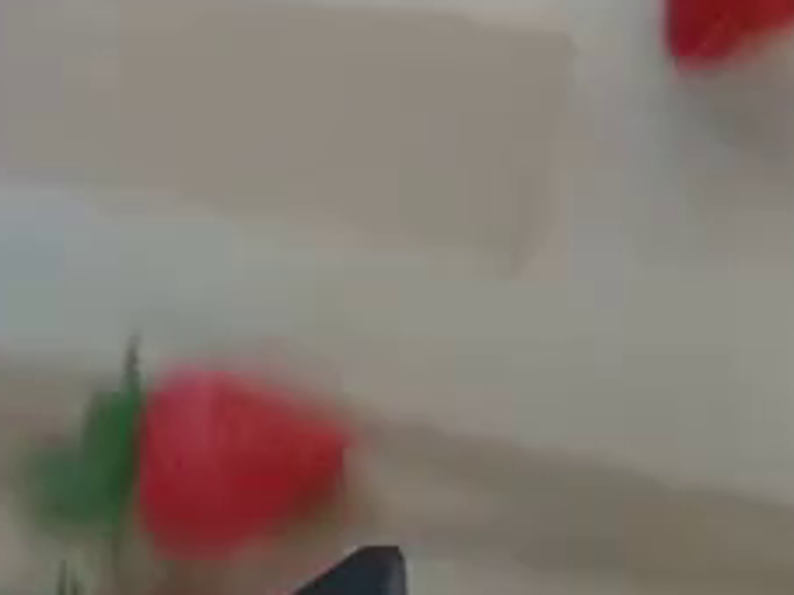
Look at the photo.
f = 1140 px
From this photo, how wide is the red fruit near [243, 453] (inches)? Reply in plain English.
Best guess: 1.3 inches.
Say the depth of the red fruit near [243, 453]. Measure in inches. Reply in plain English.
The red fruit near [243, 453] sits about 7.3 inches away.
